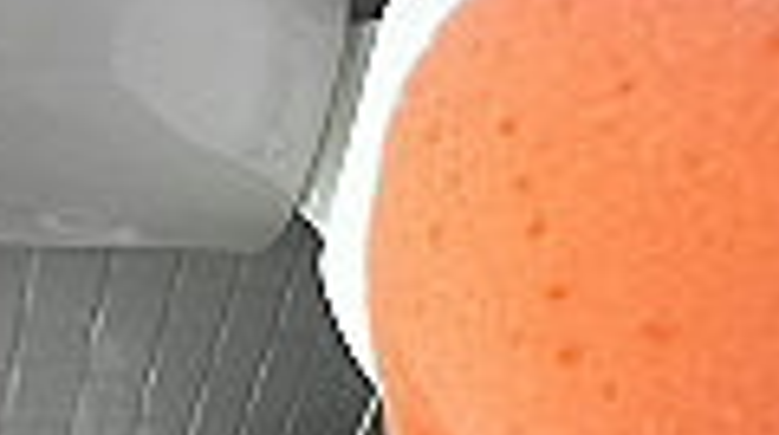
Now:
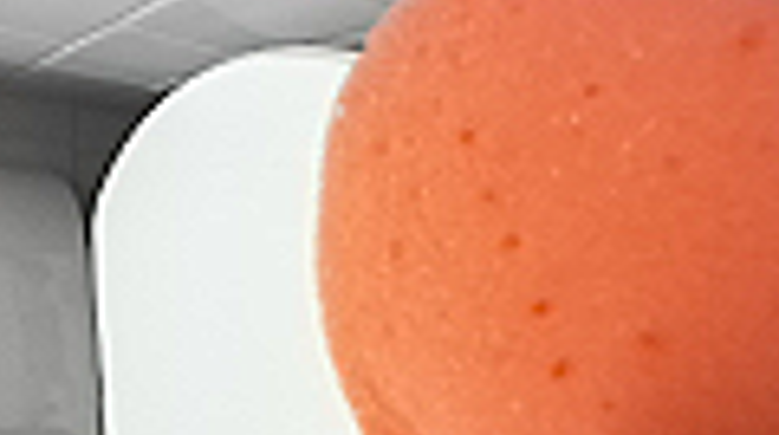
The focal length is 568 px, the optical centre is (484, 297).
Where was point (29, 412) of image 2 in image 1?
[246, 147]
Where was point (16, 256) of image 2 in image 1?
[277, 10]
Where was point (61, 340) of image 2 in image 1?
[287, 97]
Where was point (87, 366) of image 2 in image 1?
[297, 128]
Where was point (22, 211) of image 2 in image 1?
out of view
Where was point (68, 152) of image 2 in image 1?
out of view
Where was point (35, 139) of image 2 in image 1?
out of view
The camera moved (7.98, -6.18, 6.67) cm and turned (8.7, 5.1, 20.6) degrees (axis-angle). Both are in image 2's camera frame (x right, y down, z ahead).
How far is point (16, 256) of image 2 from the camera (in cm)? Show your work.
In image 1: (277, 10)
Lens distortion: small
With the camera's turn undone = (277, 10) rotated by (-8.7, -5.1, -20.6) degrees = (158, 197)
Disparity in x = 158 - 16 = 142 px
Pixels from centre = 158 - 484 = -326 px
Depth = (focal length * move right - pixels from centre * move ahead) / disparity = (568 * 7.98 - (-326) * 6.67) / 142 = (4532.64 - (-2174.42)) / 142 = 6707.06 / 142 = 47.2 cm
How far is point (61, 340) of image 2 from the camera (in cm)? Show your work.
In image 1: (287, 97)
Lens distortion: small
With the camera's turn undone = (287, 97) rotated by (-8.7, -5.1, -20.6) degrees = (193, 272)
Disparity in x = 193 - 61 = 132 px
Pixels from centre = 193 - 484 = -291 px
Depth = (focal length * move right - pixels from centre * move ahead) / disparity = (568 * 7.98 - (-291) * 6.67) / 132 = (4532.64 - (-1940.97)) / 132 = 6473.61 / 132 = 49.0 cm
